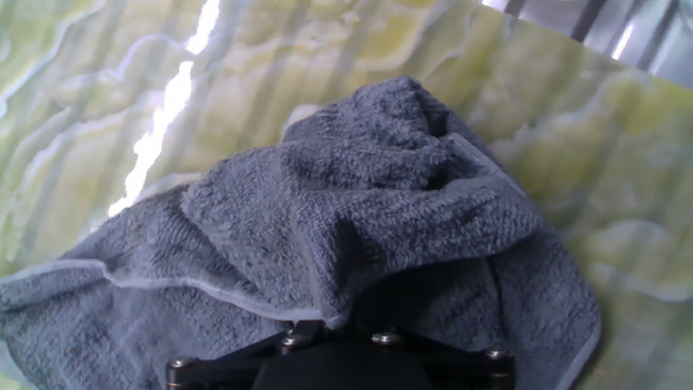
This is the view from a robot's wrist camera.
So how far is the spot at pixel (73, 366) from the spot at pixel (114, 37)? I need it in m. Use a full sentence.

The distance from the spot at pixel (73, 366) to the spot at pixel (114, 37) is 0.210 metres.

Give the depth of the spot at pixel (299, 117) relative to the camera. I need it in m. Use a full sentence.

From the lens, the spot at pixel (299, 117) is about 0.311 metres away.

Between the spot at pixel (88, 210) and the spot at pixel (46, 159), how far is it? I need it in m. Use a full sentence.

The spot at pixel (46, 159) and the spot at pixel (88, 210) are 0.048 metres apart.

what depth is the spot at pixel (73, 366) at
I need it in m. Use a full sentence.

The range from the camera to the spot at pixel (73, 366) is 0.281 metres.

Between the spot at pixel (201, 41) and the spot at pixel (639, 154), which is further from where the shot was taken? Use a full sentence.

Ranking the spot at pixel (639, 154) and the spot at pixel (201, 41) by depth, the farther comes out as the spot at pixel (201, 41).

